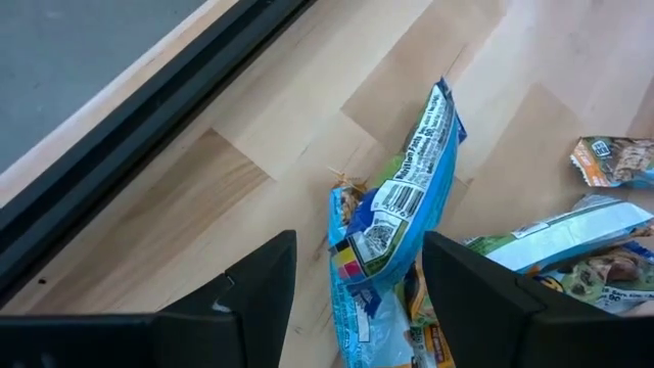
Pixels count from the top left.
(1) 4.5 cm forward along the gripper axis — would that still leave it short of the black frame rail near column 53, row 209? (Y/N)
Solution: N
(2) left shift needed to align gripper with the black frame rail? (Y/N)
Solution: Y
